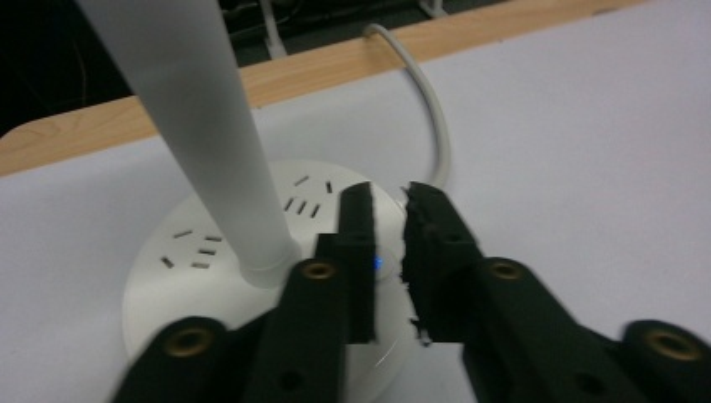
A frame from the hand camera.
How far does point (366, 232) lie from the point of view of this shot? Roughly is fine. Around 85 mm.
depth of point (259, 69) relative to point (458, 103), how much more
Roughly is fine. Around 74 mm.
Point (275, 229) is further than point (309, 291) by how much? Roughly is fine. Around 55 mm.
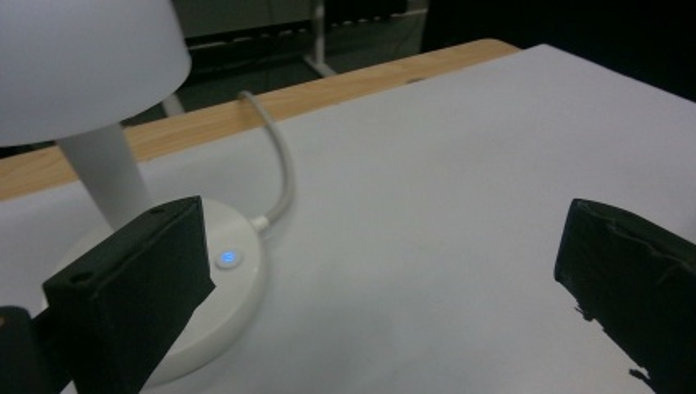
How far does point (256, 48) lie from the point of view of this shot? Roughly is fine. Around 1812 mm.
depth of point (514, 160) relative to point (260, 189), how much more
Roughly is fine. Around 49 mm.
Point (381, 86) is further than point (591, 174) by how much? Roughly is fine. Around 122 mm.
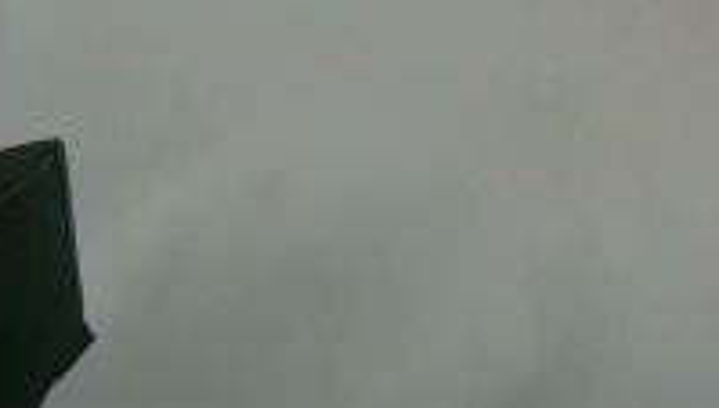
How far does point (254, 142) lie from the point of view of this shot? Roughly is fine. Around 222 mm.
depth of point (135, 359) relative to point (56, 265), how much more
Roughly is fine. Around 103 mm.
